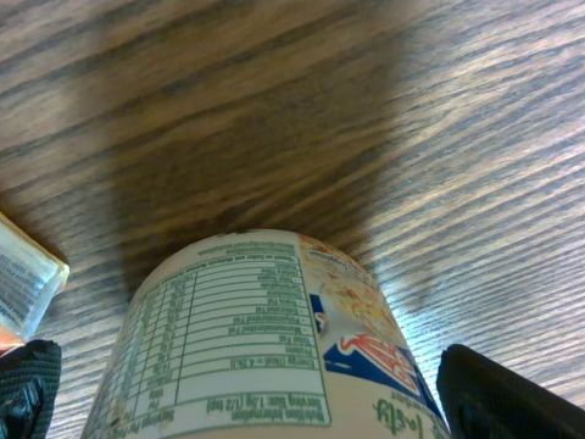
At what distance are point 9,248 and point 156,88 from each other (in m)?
0.051

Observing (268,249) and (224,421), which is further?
(268,249)

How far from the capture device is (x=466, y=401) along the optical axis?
3.45 inches

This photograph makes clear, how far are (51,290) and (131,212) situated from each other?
1.18 inches

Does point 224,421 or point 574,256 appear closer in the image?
point 224,421

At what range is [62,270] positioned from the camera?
92 millimetres

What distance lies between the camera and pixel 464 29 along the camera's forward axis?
3.06 inches

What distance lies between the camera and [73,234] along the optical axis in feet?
0.288

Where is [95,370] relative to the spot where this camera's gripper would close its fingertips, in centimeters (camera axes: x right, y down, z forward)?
(-4.7, 0.9, 1.5)

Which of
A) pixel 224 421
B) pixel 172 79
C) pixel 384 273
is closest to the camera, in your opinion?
pixel 224 421

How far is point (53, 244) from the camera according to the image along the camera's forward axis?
0.088 meters

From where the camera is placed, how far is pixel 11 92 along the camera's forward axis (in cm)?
7.2

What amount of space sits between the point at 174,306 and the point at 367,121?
0.177 ft

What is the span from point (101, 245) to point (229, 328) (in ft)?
0.144

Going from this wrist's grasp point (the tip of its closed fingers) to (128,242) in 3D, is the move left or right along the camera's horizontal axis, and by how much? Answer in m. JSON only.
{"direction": "left", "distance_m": 0.029}

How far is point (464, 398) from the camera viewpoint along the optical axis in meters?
0.088

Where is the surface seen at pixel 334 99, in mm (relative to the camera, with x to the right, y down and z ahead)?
(8, -24, 81)

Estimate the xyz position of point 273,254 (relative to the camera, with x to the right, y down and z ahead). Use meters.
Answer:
(-0.004, 0.007, 0.084)

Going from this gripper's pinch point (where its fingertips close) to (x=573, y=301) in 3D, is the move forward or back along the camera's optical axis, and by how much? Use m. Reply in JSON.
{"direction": "forward", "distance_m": 0.021}

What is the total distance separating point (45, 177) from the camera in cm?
8.0

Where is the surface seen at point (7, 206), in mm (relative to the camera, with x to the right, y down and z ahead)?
(-64, -3, 83)

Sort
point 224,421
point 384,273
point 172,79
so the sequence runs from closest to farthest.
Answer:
point 224,421 → point 172,79 → point 384,273

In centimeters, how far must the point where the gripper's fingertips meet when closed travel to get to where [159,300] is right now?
2.9

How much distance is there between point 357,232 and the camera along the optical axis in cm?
9.7

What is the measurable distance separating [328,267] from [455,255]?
0.123 feet

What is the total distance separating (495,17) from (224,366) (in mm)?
79

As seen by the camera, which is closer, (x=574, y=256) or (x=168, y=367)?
(x=168, y=367)
